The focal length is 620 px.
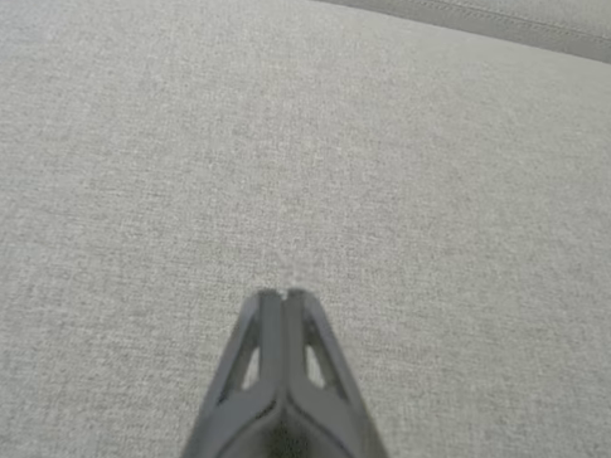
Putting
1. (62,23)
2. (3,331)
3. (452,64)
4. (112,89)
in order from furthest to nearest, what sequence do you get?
(452,64) → (62,23) → (112,89) → (3,331)

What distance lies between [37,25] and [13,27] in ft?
0.040

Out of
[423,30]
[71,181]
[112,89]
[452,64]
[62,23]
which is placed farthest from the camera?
[423,30]

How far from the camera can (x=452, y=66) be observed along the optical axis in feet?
1.276

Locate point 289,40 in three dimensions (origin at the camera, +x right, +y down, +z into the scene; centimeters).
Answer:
(-1.0, -11.1, 36.6)

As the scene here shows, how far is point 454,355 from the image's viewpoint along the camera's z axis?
21.5 cm

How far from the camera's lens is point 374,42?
395 millimetres

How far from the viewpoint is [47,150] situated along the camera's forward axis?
247 mm

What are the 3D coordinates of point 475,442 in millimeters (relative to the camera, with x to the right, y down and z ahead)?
(54, 68, 194)

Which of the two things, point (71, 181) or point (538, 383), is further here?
point (71, 181)

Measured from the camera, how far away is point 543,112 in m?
0.358

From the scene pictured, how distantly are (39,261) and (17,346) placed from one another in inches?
1.35

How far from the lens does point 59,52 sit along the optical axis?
306 mm

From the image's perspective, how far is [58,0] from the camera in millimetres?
355

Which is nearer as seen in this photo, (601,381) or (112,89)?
(601,381)

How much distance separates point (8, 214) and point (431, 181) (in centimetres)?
17.7

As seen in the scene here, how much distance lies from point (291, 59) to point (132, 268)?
0.180m

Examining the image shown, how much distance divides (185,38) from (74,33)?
59mm

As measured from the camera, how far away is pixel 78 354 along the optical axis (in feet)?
0.605

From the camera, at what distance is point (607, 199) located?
302 millimetres

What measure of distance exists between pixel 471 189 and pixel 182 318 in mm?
151

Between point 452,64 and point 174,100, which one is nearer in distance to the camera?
point 174,100

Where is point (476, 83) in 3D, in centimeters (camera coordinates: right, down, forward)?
(10.1, -8.6, 37.2)
